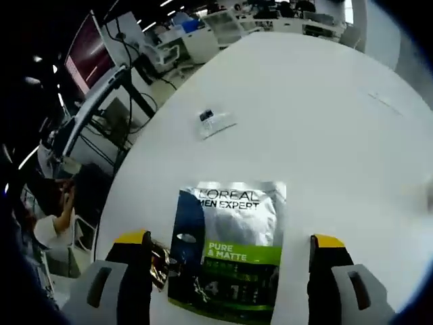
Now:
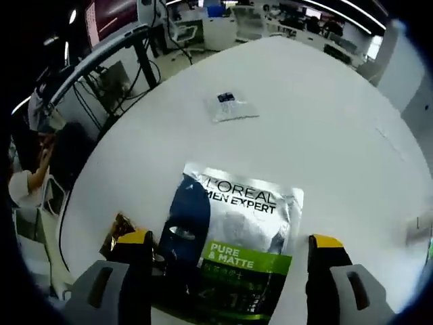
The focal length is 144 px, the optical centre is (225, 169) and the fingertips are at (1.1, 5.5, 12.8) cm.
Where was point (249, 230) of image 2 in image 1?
[238, 227]
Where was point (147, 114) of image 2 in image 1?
[147, 146]
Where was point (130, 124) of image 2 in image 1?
[135, 159]
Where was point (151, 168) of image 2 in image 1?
[157, 191]
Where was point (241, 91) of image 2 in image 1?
[219, 104]
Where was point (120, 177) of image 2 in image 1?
[135, 203]
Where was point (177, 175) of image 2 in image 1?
[177, 193]
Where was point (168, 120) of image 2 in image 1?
[164, 148]
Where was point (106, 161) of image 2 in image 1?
[121, 193]
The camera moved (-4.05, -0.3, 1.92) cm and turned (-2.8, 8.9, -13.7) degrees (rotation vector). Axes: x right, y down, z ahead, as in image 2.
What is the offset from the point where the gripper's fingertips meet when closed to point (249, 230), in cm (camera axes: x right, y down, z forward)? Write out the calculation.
Same point in image 1: (238, 227)
Lens distortion: small
With the camera's turn undone = (238, 227) rotated by (2.8, -8.9, 13.7) degrees = (203, 218)
Shift in x = 203 - 249 = -46 px
Pixels from centre = 203 - 225 = -22 px
Depth = (focal length · move right - pixels from centre · move ahead) / shift = (144 · (-4.05) - (-22) · 1.92) / (-46) = (-583.2 - (-42.24)) / (-46) = -540.96 / (-46) = 11.8 cm
Right of the camera ≈ 2.1 cm
Down from the camera ≈ 5.3 cm
From the fingertips = (right, down, depth) - fingertips = (2.1, 5.3, 11.8) - (1.1, 5.5, 12.8) = (1.0, -0.2, -1.0) cm
Would closing now pinch that exact spot? yes
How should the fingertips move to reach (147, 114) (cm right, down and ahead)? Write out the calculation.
Same point in image 1: (147, 146)
Lens distortion: too large to triangulate
Estimated depth ≈ 18.0 cm
Right of the camera ≈ -11.8 cm
Down from the camera ≈ -8.4 cm
From the fingertips = (right, down, depth) - fingertips = (-11.8, -8.4, 18.0) - (1.1, 5.5, 12.8) = (-12.9, -13.9, 5.2) cm
Would closing now pinch that exact spot? no
